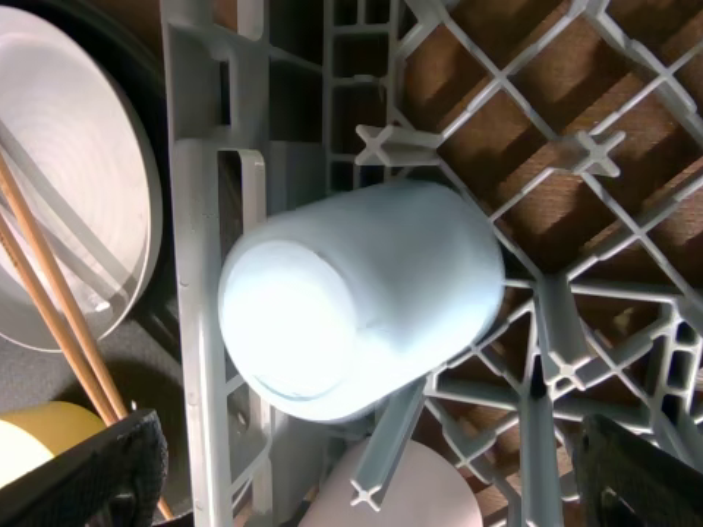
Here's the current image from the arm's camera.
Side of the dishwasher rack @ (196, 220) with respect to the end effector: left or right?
left
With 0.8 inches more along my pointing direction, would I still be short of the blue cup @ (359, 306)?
Yep.
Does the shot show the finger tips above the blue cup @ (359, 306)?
Nope.
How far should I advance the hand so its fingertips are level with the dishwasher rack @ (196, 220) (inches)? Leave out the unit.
2.3
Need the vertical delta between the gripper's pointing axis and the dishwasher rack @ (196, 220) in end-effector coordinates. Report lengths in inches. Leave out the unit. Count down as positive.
-1.0
